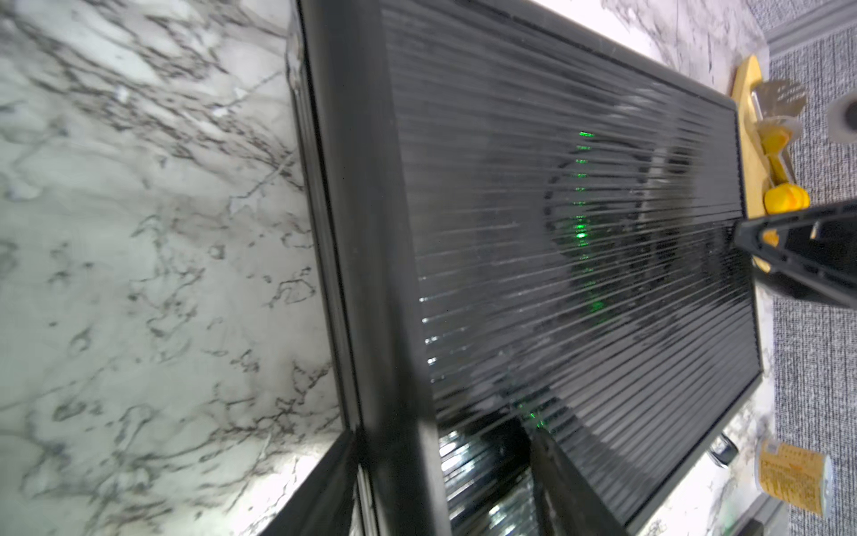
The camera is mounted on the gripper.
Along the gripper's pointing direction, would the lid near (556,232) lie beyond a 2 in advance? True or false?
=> false
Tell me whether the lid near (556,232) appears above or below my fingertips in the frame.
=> The lid near (556,232) appears above the fingertips in the frame.
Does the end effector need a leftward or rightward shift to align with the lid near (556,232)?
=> Looks like right.
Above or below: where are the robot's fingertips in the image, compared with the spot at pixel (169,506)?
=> The robot's fingertips appear above the spot at pixel (169,506) in the image.
